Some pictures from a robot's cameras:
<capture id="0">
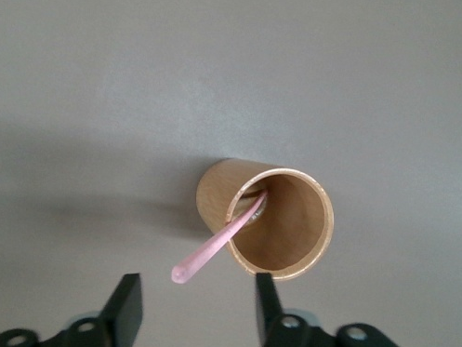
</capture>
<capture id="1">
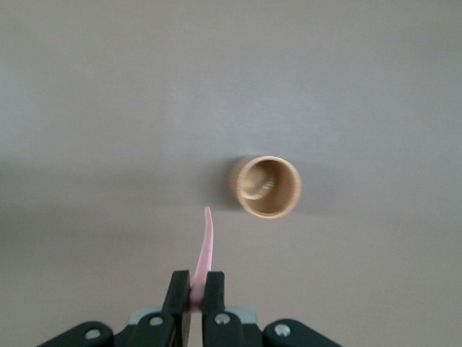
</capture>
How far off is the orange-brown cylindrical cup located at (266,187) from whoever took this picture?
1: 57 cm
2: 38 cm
1
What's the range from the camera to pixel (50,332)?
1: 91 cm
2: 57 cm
2
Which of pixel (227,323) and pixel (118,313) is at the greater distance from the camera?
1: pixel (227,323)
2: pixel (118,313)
2
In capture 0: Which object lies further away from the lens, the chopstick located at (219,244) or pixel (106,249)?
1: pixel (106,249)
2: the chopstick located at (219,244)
1
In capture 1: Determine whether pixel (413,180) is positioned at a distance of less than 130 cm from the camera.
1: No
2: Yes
2
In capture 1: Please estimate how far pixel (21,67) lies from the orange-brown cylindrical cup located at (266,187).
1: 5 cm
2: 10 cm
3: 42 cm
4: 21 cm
3
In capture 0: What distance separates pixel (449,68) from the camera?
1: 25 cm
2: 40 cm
2
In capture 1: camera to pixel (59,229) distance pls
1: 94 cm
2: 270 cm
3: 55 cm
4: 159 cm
3
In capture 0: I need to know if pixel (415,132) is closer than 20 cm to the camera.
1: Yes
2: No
2
